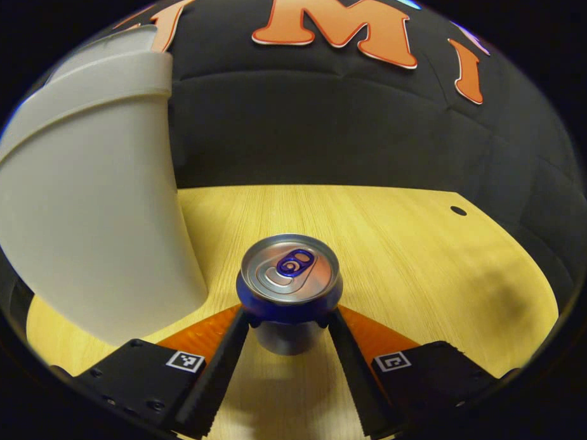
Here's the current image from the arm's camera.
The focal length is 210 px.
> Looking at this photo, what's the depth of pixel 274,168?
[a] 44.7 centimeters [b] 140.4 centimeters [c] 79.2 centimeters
[a] 44.7 centimeters
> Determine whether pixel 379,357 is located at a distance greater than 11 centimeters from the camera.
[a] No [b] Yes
[a] No
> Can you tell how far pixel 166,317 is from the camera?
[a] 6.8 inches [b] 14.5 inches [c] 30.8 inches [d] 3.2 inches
[a] 6.8 inches
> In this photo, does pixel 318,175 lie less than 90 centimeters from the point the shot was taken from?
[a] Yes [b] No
[a] Yes
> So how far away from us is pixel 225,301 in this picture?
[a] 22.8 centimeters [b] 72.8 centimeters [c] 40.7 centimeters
[a] 22.8 centimeters
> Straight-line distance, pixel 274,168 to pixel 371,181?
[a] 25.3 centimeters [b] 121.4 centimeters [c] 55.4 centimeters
[a] 25.3 centimeters
